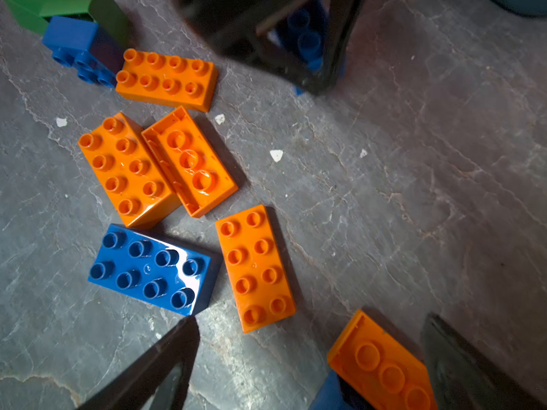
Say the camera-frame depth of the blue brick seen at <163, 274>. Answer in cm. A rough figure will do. 13
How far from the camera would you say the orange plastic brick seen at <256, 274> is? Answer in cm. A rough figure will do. 14
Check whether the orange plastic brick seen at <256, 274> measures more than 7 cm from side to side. No
